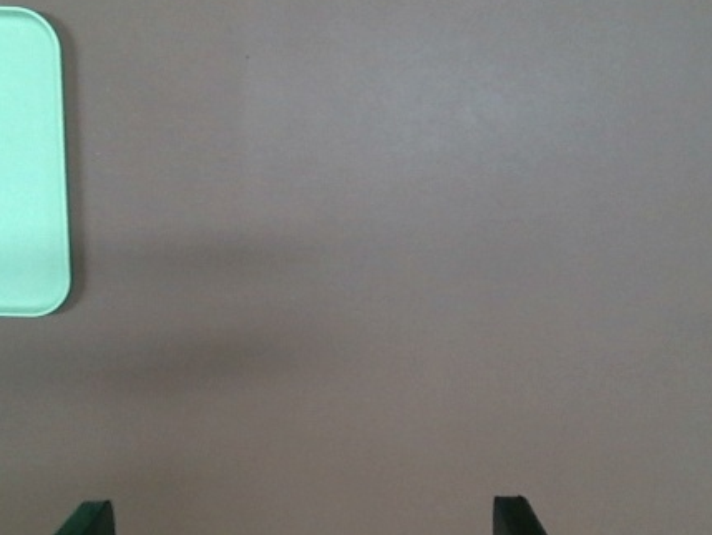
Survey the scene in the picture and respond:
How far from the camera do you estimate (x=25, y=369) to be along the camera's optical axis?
1.926 feet

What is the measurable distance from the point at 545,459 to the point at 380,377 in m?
0.180

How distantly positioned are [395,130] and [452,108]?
53 millimetres

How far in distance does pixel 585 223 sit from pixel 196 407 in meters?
0.397

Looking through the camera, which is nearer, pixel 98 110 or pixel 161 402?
pixel 98 110

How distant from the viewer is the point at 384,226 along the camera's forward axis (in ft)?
1.903

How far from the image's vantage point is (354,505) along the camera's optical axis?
618 millimetres

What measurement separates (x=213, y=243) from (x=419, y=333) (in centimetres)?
20.5

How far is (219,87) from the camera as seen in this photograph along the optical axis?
556mm

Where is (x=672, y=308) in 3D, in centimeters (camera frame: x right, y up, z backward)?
(29.7, -3.8, -60.2)

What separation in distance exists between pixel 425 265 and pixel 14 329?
0.381m

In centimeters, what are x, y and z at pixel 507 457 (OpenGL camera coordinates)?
(14.5, -18.3, -61.7)

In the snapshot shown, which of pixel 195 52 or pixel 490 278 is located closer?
pixel 195 52

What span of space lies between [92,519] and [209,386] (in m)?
0.470

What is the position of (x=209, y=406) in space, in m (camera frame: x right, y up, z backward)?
(-0.137, -0.130, -0.598)

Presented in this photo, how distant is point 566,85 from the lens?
56.8cm

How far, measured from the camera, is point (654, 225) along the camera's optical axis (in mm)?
589

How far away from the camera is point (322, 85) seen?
559 mm

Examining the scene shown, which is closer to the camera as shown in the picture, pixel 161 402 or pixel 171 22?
pixel 171 22

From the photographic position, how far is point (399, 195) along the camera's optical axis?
1.891ft

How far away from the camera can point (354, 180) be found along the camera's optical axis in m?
0.573
